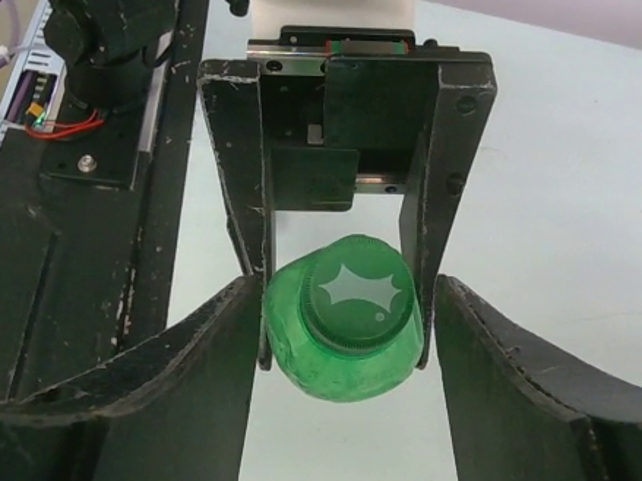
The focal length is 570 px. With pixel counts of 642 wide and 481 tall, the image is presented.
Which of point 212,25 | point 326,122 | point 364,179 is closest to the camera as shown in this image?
point 326,122

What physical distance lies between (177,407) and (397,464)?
382mm

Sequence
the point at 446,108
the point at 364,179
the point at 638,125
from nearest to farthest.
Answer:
the point at 446,108 → the point at 364,179 → the point at 638,125

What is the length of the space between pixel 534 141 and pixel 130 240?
0.45m

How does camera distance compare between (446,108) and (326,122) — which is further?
(326,122)

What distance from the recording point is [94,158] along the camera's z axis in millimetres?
489

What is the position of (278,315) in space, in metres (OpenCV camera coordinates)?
(-0.014, 0.025, 0.192)

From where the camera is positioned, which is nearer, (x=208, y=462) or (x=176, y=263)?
(x=208, y=462)

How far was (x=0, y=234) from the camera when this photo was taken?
442mm

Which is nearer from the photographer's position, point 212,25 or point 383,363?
point 383,363

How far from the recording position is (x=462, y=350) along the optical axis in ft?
0.35

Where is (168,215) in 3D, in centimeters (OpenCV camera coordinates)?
(-13.0, -2.2, 49.5)

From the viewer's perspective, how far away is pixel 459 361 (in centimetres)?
11.0

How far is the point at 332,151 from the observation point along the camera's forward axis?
9.75 inches

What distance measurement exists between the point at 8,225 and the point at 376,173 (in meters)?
0.32

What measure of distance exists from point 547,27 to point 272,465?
74.0 cm

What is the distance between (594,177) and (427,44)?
1.645 feet

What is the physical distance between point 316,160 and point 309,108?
2.3cm

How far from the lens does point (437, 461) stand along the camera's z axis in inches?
17.03

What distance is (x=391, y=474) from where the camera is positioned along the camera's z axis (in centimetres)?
42.0

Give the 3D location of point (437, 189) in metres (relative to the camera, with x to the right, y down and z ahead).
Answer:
(0.046, -0.020, 0.225)

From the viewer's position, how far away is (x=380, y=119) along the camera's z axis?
230 mm

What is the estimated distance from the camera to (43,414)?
0.06m
